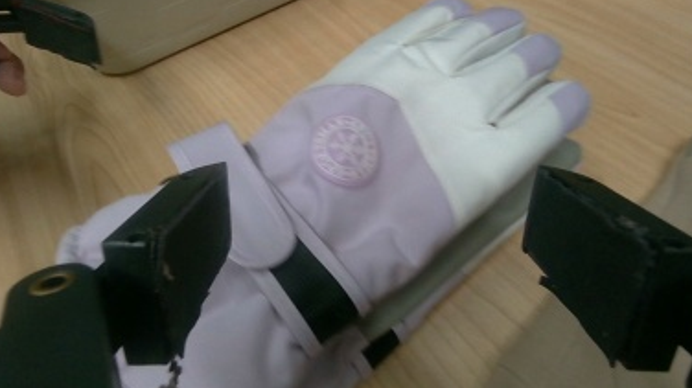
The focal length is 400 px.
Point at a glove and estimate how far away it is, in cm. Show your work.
Location: (394, 149)
Edges: (276, 116), (418, 269)
Span in the image = √((418 - 276)² + (269 - 116)²) = 209 px
Actual span ≈ 8.6 cm
Depth = focal length × actual span / span in the image = 400 × 8.6 / 209 = 16.5 cm
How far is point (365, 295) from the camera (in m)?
0.132
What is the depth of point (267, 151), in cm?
16.2
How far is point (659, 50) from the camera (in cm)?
27.9
